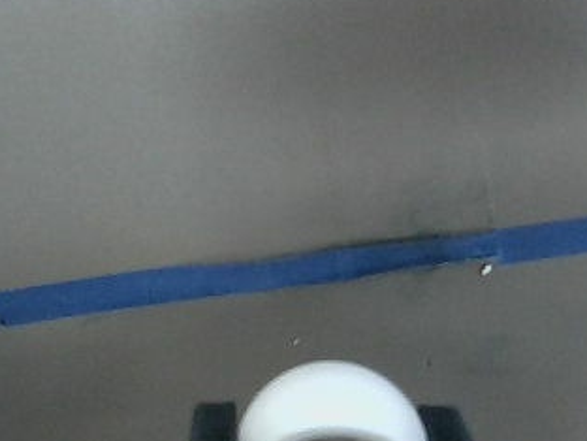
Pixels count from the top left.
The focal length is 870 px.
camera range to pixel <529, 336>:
0.23 m
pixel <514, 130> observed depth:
0.22 m
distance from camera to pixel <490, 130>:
0.22 m
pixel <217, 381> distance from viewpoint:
0.23 m
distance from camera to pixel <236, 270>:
0.22 m
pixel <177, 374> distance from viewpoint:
0.23 m
